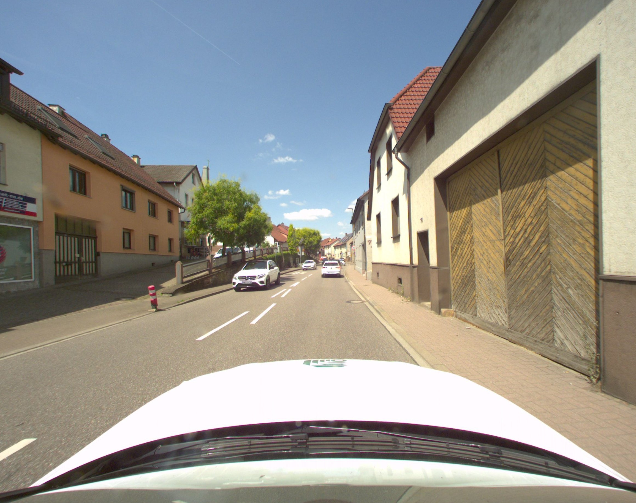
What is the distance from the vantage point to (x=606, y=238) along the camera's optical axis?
103 inches

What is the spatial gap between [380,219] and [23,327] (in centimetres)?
1395

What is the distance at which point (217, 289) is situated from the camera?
1479 centimetres

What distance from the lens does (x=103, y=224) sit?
50.0 feet

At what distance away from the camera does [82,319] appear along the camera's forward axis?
7685 millimetres

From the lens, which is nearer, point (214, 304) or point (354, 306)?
point (354, 306)

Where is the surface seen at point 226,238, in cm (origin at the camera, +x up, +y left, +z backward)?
(85, 617, -1811)

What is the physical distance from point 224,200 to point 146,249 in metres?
7.28

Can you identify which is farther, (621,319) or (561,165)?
(561,165)

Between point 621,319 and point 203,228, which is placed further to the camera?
point 203,228

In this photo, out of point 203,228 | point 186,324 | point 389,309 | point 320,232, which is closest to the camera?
point 186,324

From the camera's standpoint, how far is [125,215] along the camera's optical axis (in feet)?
56.8

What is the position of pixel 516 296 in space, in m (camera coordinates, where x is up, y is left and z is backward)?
(-0.74, -3.30, -4.36)

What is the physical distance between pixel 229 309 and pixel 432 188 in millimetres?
6937

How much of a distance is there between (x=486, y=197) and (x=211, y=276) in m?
14.8

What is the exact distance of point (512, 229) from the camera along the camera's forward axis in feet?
14.5

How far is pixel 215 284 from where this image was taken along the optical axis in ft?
54.3

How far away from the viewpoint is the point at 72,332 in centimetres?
637

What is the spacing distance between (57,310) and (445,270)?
11.8m

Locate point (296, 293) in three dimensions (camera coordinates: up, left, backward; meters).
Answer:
(-1.95, 0.97, -12.43)

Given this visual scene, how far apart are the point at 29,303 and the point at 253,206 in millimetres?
13565

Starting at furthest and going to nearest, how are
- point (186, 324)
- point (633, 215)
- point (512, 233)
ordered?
point (186, 324)
point (512, 233)
point (633, 215)

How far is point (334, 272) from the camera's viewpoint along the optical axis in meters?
22.4
